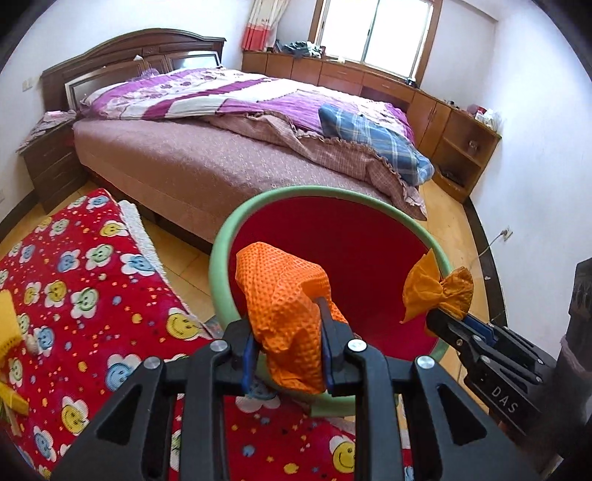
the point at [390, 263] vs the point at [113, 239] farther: point at [390, 263]
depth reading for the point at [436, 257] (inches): 8.8
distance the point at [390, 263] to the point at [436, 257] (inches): 2.9
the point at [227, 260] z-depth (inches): 6.8
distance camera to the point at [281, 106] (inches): 33.2
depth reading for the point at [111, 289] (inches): 6.1
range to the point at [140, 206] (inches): 33.5
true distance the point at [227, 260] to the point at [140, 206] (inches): 37.4
